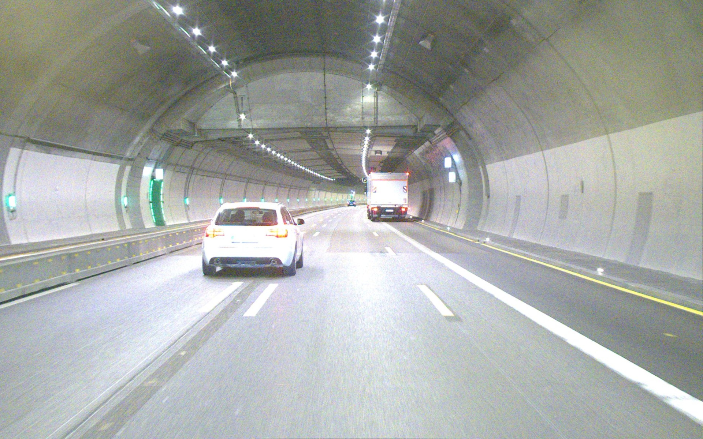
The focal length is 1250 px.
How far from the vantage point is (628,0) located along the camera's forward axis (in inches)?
909

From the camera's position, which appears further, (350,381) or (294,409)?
(350,381)

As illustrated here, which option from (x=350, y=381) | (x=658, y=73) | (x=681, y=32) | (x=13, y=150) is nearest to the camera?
(x=350, y=381)

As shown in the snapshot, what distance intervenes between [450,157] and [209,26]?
31995 millimetres

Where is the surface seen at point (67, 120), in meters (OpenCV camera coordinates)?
(-9.38, -3.15, 41.82)

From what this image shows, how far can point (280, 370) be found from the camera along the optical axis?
11048 millimetres

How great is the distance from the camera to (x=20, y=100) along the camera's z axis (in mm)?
35524

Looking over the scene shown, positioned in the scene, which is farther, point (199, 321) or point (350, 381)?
point (199, 321)

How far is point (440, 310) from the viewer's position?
17.0m

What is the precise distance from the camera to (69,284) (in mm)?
21519

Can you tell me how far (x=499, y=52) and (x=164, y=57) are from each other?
1421 centimetres

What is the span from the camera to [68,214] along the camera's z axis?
4485 centimetres

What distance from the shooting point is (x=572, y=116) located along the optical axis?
114 feet

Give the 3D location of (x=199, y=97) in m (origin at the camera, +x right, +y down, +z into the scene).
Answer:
(-7.13, -5.57, 59.64)

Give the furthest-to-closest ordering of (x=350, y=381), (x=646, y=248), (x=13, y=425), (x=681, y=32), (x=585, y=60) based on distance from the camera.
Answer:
(x=585, y=60) > (x=646, y=248) > (x=681, y=32) > (x=350, y=381) > (x=13, y=425)

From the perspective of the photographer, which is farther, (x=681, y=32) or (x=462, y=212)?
(x=462, y=212)

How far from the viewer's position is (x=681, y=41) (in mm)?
22012

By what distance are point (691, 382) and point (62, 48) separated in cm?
2751

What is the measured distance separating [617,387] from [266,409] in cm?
307

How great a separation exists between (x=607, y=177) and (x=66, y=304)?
18.6 m

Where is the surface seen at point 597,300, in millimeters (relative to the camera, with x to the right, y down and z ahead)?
(3713, 1276, 18769)

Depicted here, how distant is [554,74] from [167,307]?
61.7ft

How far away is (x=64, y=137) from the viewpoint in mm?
42794
